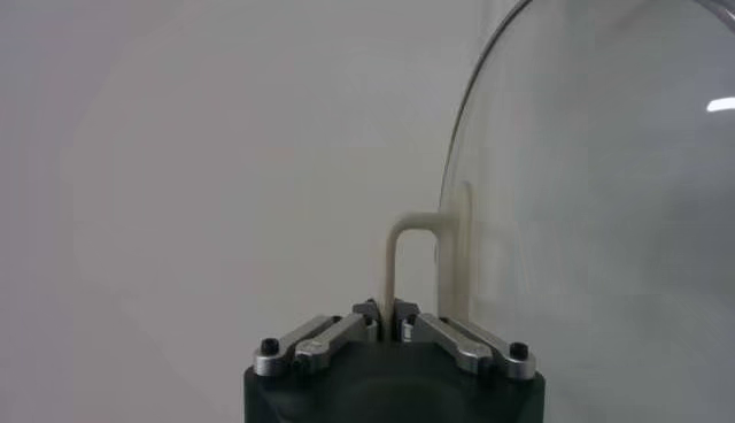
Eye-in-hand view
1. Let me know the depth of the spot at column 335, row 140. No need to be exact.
Somewhere near 21 inches.
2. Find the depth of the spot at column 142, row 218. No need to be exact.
The spot at column 142, row 218 sits about 22 inches away.
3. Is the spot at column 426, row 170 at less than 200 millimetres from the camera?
no
